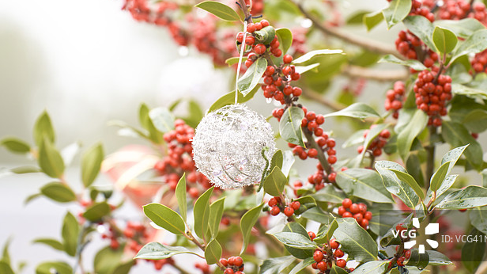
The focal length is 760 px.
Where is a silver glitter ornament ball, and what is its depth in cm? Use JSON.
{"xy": [232, 146], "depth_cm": 63.9}
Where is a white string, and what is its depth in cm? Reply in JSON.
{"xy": [240, 62], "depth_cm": 62.5}
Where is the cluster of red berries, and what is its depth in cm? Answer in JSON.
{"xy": [181, 161], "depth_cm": 81.1}
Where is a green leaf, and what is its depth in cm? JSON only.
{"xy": [468, 198], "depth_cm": 61.5}
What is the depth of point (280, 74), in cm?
66.3
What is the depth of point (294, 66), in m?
0.668
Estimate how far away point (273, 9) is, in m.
0.975
